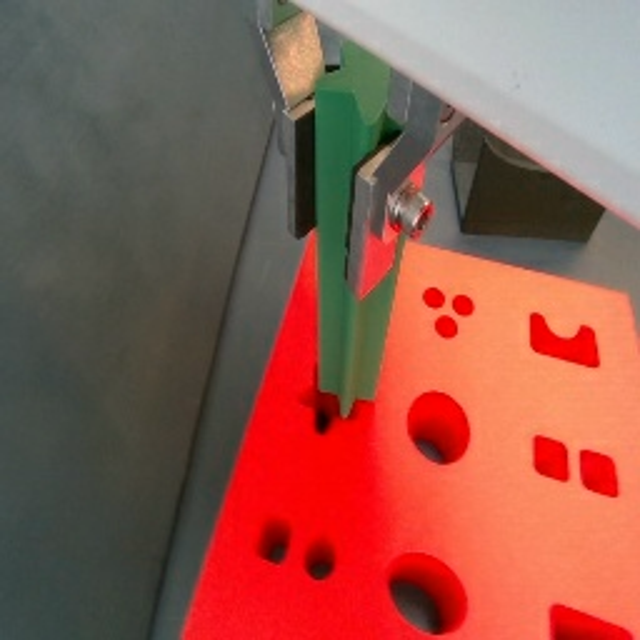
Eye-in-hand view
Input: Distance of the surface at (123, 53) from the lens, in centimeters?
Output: Around 32.0 centimeters.
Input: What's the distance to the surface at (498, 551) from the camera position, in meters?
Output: The surface at (498, 551) sits about 0.197 meters away.
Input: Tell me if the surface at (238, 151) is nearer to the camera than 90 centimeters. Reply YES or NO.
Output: YES
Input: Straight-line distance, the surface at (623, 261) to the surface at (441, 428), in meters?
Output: I get 0.242 meters.
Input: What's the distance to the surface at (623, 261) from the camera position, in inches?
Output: Close to 13.9 inches.
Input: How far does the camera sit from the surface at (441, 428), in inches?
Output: That's 10.0 inches.
